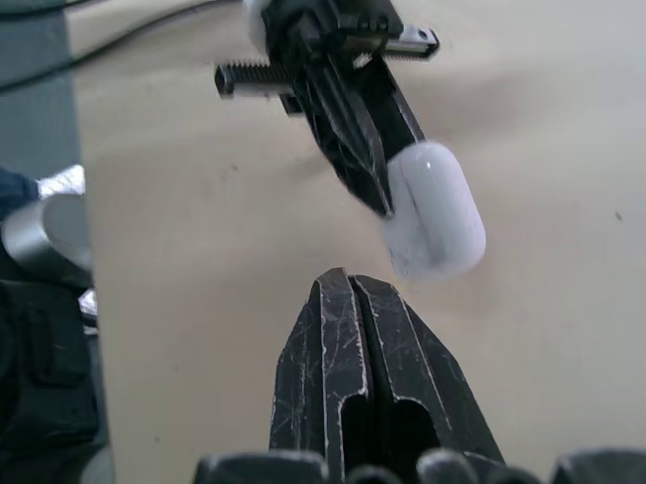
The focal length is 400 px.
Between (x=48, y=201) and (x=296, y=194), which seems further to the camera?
(x=48, y=201)

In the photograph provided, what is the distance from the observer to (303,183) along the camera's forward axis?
0.216 metres

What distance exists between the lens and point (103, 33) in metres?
0.277

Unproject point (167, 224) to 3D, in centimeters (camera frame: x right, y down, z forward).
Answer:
(-8.6, -1.0, 21.4)

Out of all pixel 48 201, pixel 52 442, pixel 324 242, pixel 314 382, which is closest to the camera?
pixel 314 382

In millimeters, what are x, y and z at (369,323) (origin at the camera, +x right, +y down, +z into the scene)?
(8, 14, 72)

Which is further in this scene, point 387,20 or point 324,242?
point 324,242

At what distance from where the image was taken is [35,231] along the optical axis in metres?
0.362

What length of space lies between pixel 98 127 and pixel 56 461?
0.783 ft

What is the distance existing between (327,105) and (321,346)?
0.383 ft

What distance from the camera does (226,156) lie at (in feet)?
0.749

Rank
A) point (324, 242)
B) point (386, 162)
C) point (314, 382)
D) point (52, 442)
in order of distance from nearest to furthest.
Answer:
point (314, 382)
point (386, 162)
point (324, 242)
point (52, 442)

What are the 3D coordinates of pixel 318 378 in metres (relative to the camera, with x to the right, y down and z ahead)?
(-0.001, 0.021, 0.061)

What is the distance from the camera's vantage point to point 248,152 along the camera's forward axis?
228 millimetres

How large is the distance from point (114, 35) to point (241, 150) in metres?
0.144

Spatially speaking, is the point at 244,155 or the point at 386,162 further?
the point at 244,155

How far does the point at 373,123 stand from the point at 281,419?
0.140 metres

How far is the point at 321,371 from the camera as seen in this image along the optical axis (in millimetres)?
62

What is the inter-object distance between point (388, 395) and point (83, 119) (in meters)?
0.270

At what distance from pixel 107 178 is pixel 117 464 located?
0.151m

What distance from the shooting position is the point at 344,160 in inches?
6.30

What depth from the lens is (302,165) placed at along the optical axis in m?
0.221

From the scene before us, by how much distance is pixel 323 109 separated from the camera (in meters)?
0.159
